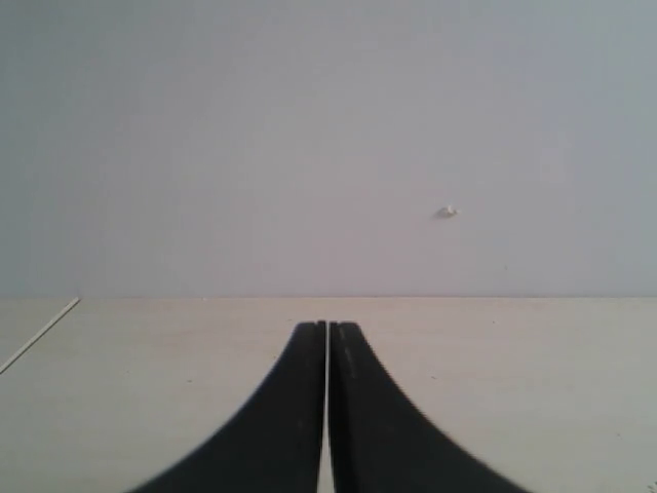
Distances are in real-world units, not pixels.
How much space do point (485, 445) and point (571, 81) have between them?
425mm

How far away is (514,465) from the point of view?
1.345 feet

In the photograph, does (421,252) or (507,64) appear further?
(421,252)

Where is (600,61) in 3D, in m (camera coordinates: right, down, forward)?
(0.318, -0.189, 0.595)

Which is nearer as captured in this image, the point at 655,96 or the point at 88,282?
the point at 655,96

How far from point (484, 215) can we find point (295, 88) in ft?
0.965

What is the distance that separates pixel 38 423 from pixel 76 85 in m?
0.380

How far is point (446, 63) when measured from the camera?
1.964ft

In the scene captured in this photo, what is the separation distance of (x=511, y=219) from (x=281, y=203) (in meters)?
0.304

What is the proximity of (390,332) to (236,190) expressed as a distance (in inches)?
10.47

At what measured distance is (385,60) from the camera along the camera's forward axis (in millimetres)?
598

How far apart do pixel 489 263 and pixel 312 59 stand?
1.172 feet

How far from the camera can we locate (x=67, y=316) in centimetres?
66.6

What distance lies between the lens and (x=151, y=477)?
403mm

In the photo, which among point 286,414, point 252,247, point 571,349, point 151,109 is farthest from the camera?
point 252,247

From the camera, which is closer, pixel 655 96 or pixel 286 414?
pixel 286 414

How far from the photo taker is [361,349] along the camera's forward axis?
101 mm

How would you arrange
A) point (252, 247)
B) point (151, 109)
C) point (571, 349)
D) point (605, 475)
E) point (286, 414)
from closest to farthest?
point (286, 414), point (605, 475), point (571, 349), point (151, 109), point (252, 247)

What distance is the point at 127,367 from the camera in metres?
0.551

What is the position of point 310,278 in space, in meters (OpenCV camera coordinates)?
(-0.023, 0.077, 0.703)

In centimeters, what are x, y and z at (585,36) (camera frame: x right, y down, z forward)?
(29.7, -21.4, 58.5)

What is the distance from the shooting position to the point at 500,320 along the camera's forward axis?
63.9 cm

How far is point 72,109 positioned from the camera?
62.4 cm
